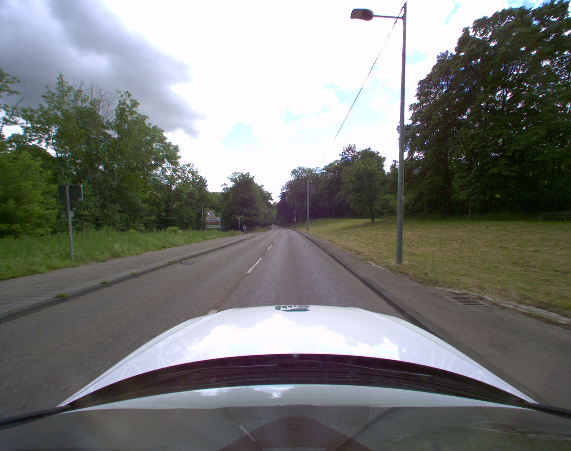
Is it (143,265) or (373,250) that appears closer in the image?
(143,265)

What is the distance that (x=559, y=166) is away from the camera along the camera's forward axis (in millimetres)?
18292

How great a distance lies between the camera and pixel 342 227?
1136 inches

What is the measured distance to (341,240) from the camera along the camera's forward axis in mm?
15649

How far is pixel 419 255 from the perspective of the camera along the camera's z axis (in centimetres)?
789

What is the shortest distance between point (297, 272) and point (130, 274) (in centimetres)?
498

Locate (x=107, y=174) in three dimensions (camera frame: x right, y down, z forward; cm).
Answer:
(-2542, -688, 2985)

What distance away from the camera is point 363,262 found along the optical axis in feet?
25.9

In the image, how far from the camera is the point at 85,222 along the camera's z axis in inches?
933

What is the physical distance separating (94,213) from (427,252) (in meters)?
35.3

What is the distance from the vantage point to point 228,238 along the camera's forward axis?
23.0 metres

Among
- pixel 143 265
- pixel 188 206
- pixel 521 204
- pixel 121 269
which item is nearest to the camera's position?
pixel 121 269

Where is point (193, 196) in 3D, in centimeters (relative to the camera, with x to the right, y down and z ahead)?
(-2454, -693, 5443)

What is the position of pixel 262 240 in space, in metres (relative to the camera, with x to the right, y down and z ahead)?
(-2.63, 1.56, 20.72)

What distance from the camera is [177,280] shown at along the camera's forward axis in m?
6.05

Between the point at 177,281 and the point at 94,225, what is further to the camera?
the point at 94,225

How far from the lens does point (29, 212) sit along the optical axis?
1636 centimetres

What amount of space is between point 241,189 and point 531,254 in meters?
44.4

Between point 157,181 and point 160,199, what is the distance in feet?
22.5

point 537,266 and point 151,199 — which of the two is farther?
point 151,199

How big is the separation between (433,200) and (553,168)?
13.8m

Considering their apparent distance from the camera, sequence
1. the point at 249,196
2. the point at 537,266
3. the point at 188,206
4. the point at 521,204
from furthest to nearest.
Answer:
1. the point at 188,206
2. the point at 249,196
3. the point at 521,204
4. the point at 537,266

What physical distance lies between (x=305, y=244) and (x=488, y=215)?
61.6 ft
